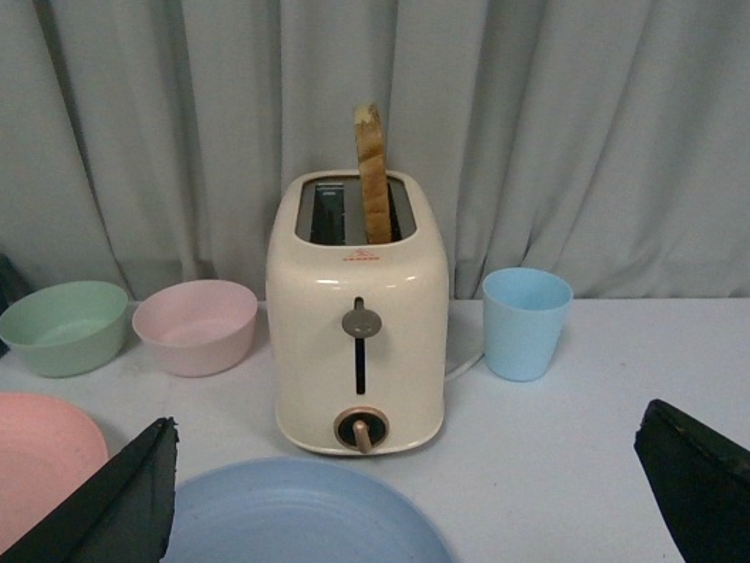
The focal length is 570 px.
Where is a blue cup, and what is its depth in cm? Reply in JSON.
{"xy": [529, 333], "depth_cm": 47.0}
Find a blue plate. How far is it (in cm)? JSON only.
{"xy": [286, 542], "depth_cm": 36.4}
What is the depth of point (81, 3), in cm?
46.4
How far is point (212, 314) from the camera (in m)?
0.589
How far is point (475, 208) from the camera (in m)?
0.551
